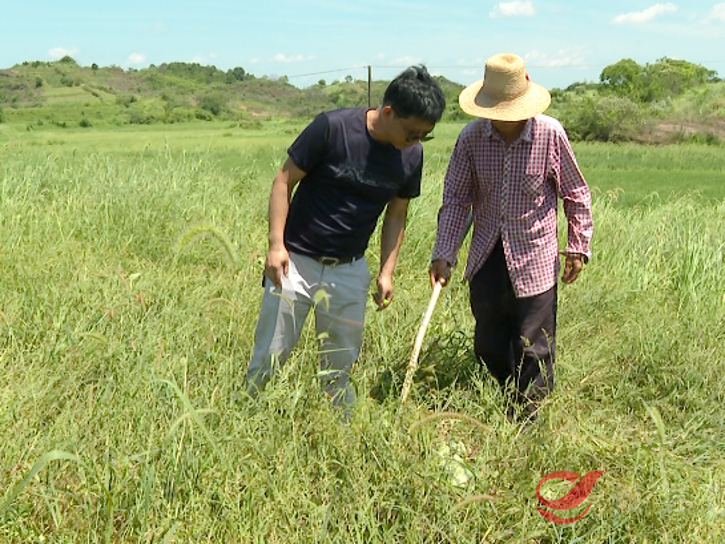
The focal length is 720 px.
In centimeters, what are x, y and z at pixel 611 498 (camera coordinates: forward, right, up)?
(215, 76, -69)

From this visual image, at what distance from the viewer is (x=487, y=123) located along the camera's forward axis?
2.85m

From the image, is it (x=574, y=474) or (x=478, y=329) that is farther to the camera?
(x=478, y=329)

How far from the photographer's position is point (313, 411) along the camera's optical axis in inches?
96.6

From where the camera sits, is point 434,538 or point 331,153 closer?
point 434,538

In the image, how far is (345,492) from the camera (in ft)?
6.92

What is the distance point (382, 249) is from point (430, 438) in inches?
35.7

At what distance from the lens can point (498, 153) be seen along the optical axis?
282 cm

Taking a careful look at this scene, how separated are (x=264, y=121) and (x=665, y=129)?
21213mm

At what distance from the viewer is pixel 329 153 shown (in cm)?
259

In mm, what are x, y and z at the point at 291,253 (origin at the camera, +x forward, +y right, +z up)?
(2727, -260, 70)

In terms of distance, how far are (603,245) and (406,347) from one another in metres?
2.64

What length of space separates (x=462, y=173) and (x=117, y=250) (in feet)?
9.15

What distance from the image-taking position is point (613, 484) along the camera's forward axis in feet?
7.27

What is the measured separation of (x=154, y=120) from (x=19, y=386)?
37.2 meters

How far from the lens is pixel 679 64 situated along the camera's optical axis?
51883 millimetres

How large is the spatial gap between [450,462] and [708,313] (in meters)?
2.21

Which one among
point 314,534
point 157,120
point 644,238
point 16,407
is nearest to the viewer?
point 314,534

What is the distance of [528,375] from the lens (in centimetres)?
290

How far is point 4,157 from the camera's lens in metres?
6.91

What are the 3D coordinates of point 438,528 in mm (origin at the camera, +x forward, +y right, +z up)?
(2007, 212, -717)

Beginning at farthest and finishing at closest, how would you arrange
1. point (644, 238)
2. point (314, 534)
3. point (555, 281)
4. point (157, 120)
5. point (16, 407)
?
1. point (157, 120)
2. point (644, 238)
3. point (555, 281)
4. point (16, 407)
5. point (314, 534)

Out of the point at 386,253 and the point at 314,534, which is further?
the point at 386,253
